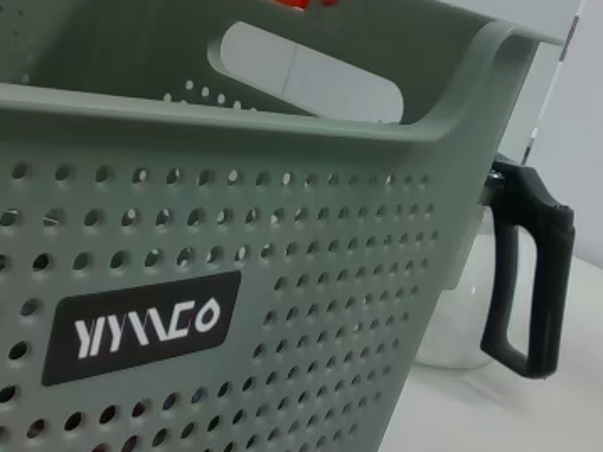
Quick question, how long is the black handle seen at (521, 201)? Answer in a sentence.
The longest visible dimension of the black handle seen at (521, 201) is 4.3 inches.
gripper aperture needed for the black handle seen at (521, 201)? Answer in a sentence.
The breadth of the black handle seen at (521, 201) is about 1.5 inches.
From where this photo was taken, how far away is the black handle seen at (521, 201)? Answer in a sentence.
The camera's distance to the black handle seen at (521, 201) comes out to 21.3 inches.
